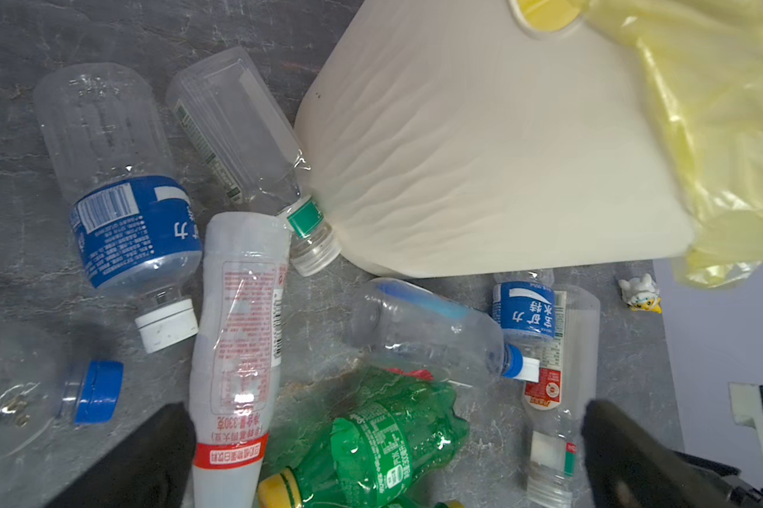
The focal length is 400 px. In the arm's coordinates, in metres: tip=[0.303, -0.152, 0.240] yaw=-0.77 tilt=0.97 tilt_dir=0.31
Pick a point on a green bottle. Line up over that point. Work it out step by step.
Green bottle: at (376, 440)
Spot straight below the gripper: (203, 389)
Error right in the picture ≈ 0.113 m
Error up in the picture ≈ -0.035 m
Picture right, in the arm's axes = (cos(yaw), sin(yaw)) = (cos(-0.77), sin(-0.77)) = (0.718, -0.696)
Picture up, in the arm's axes = (-sin(yaw), cos(yaw)) = (0.696, 0.718)
Move = error right × picture right + error up × picture up = 0.113 × (0.718, -0.696) + (-0.035) × (0.696, 0.718) = (0.057, -0.104) m
New position = tip + move = (0.303, -0.152) + (0.057, -0.104) = (0.360, -0.256) m
Distance to move = √(0.057² + (-0.104)²) = 0.119 m
Lined up before moving (within 0.02 m)? 0.119 ≥ 0.02, so no
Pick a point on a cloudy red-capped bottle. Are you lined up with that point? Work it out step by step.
Cloudy red-capped bottle: at (236, 361)
Spot straight below the gripper: (203, 389)
Error right in the picture ≈ 0.014 m
Error up in the picture ≈ 0.015 m
Picture right, in the arm's axes = (cos(yaw), sin(yaw)) = (cos(-0.77), sin(-0.77)) = (0.718, -0.696)
Picture up, in the arm's axes = (-sin(yaw), cos(yaw)) = (0.696, 0.718)
Move = error right × picture right + error up × picture up = 0.014 × (0.718, -0.696) + 0.015 × (0.696, 0.718) = (0.020, 0.001) m
New position = tip + move = (0.303, -0.152) + (0.020, 0.001) = (0.323, -0.151) m
Distance to move = √(0.020² + 0.001²) = 0.02002 m
Lined up (within 0.02 m)? 0.02002 ≥ 0.02, so no
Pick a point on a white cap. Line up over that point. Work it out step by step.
White cap: at (167, 326)
Spot straight below the gripper: (203, 389)
Error right in the picture ≈ -0.025 m
Error up in the picture ≈ 0.033 m
Picture right, in the arm's axes = (cos(yaw), sin(yaw)) = (cos(-0.77), sin(-0.77)) = (0.718, -0.696)
Picture up, in the arm's axes = (-sin(yaw), cos(yaw)) = (0.696, 0.718)
Move = error right × picture right + error up × picture up = -0.025 × (0.718, -0.696) + 0.033 × (0.696, 0.718) = (0.005, 0.041) m
New position = tip + move = (0.303, -0.152) + (0.005, 0.041) = (0.308, -0.111) m
Distance to move = √(0.005² + 0.041²) = 0.041 m
Lined up before moving (within 0.02 m)? 0.041 ≥ 0.02, so no
